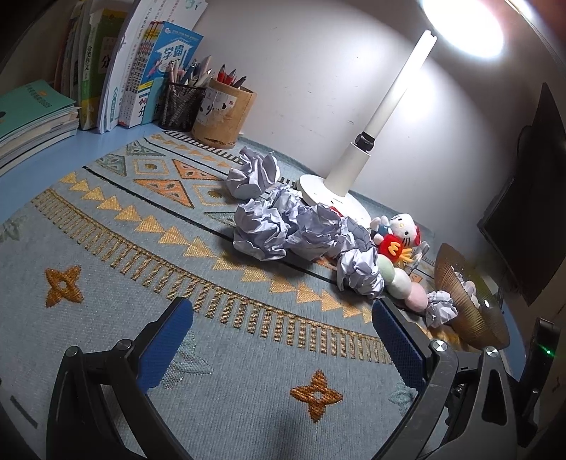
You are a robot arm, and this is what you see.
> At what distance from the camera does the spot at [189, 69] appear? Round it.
0.30 meters
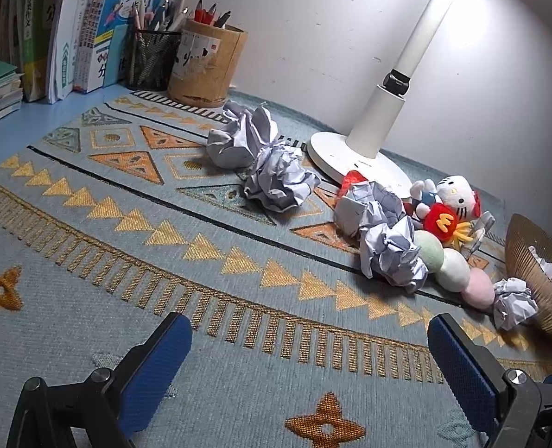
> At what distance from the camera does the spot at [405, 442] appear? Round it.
0.12 meters
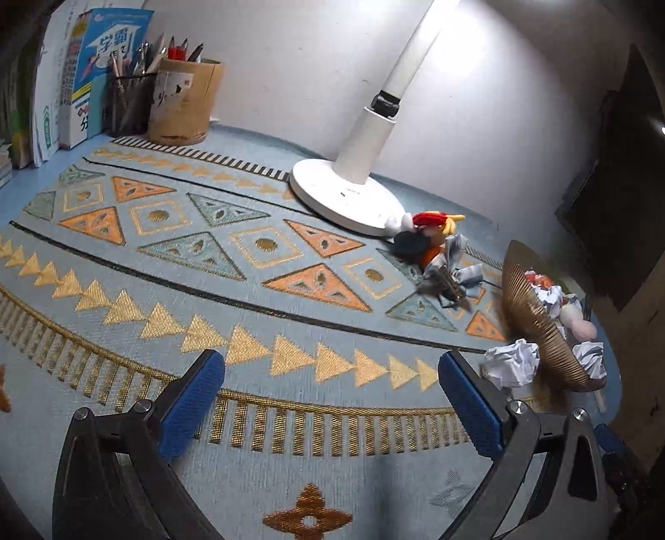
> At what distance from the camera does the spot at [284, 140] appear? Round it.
0.36 meters
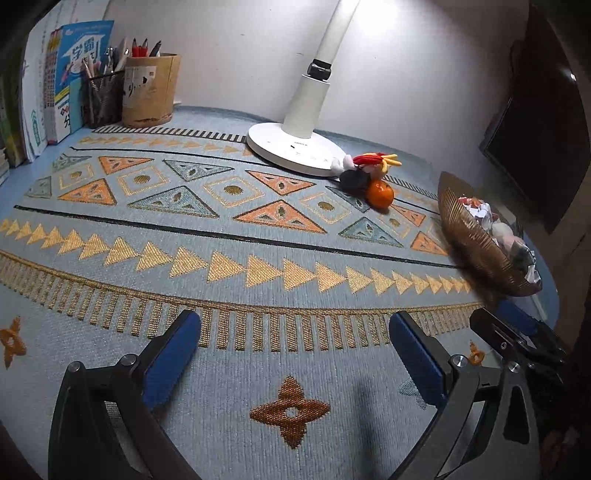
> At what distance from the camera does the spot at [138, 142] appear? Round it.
0.23 meters
